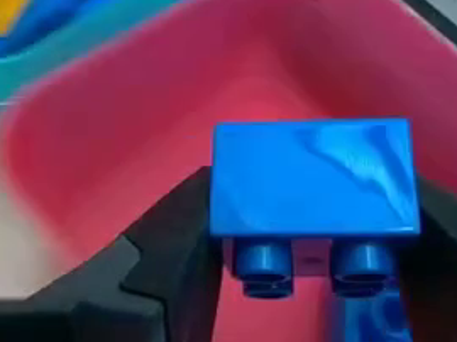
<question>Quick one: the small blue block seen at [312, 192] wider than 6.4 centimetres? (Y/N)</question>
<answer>N</answer>
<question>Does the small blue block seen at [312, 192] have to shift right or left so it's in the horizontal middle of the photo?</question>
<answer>Left</answer>
